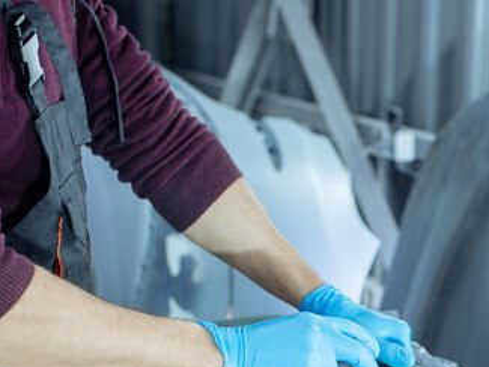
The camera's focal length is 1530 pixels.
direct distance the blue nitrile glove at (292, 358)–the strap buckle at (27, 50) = 0.4 m
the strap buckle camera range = 1.5 m
